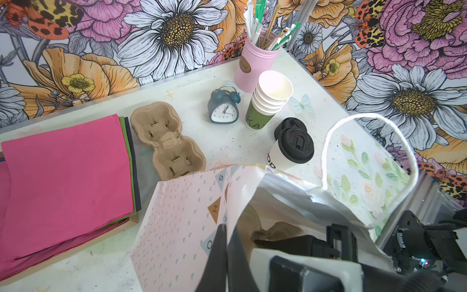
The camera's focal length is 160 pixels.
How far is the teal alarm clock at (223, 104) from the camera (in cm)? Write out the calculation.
Actual size ≈ 8.2 cm
Edge pixels: (207, 104), (236, 104)
Size in pixels = 236 − 207 = 29 px
Depth = focal length × actual size ÷ size in pixels = 160 × 8.2 ÷ 29 = 45.2 cm
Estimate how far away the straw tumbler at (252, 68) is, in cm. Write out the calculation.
Actual size ≈ 14.6 cm
Edge pixels: (244, 91), (261, 48)
Size in pixels = √((261 − 244)² + (91 − 48)²) = 46 px
Depth = focal length × actual size ÷ size in pixels = 160 × 14.6 ÷ 46 = 50.8 cm
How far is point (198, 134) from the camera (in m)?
0.472
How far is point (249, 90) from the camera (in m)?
0.578
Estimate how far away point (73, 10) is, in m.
0.317
